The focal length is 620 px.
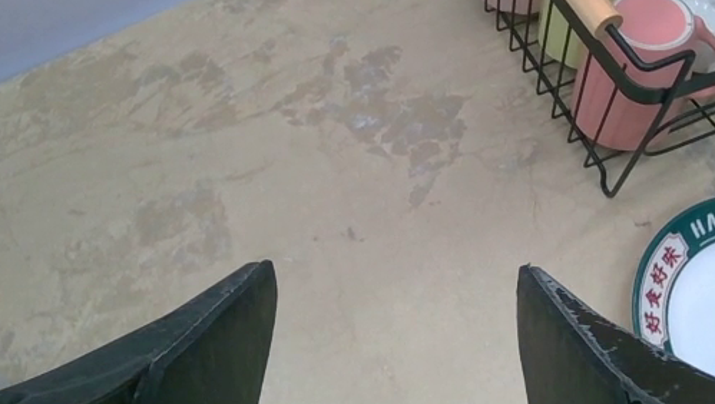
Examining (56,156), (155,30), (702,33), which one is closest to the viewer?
(702,33)

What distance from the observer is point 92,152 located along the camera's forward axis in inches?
22.96

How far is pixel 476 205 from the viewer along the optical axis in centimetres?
49.5

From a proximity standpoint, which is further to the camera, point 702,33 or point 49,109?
point 49,109

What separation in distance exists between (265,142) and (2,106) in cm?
27.3

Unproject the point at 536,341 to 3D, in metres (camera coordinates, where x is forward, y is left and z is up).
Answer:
(0.117, -0.035, -0.027)

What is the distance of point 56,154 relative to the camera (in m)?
0.589

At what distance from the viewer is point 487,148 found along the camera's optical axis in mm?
517

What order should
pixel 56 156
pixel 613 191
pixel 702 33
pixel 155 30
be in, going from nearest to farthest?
pixel 702 33 → pixel 613 191 → pixel 56 156 → pixel 155 30

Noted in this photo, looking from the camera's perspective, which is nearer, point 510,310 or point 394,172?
point 510,310

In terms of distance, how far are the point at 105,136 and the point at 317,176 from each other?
0.682 feet

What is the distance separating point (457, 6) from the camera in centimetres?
59.7

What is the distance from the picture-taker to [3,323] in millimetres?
517

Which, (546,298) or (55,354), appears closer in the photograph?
(546,298)

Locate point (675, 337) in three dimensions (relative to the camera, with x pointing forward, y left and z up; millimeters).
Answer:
(406, -218, -93)

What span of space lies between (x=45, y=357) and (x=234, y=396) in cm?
44.1

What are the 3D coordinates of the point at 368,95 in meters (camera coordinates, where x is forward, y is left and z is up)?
(0.564, -0.012, 0.098)

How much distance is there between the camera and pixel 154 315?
498 millimetres

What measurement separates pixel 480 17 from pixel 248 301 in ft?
1.703

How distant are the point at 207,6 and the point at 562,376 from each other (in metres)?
0.628

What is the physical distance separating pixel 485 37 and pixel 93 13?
0.394 metres

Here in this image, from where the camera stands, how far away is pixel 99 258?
20.87 inches

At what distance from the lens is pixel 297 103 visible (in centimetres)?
57.2
